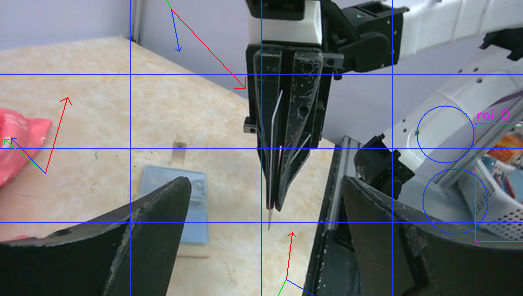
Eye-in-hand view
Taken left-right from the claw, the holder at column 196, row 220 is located 9.6 centimetres left.
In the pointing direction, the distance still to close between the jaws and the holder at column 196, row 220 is 7.9 centimetres.
